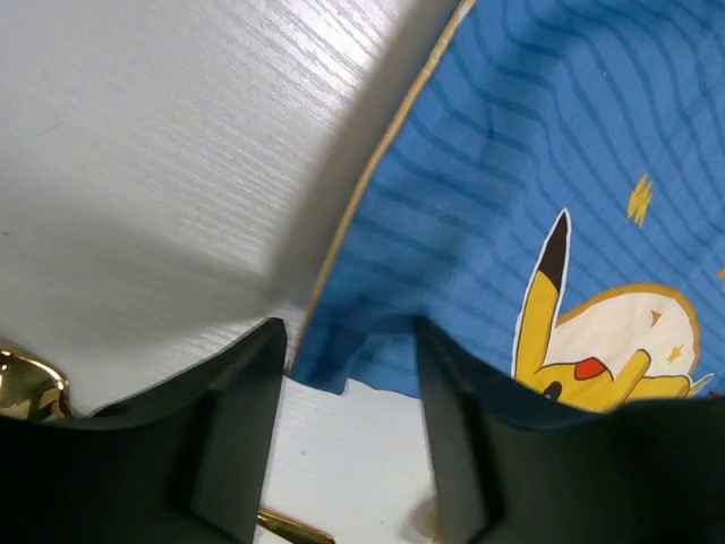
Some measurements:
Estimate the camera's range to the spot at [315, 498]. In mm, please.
About 204 millimetres.
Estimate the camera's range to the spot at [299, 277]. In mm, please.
About 153 millimetres.
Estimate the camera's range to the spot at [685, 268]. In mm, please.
About 272 millimetres.
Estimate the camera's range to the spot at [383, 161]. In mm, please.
About 143 millimetres.
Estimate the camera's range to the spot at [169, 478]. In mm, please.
About 61 millimetres.
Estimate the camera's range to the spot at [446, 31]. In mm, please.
About 137 millimetres.
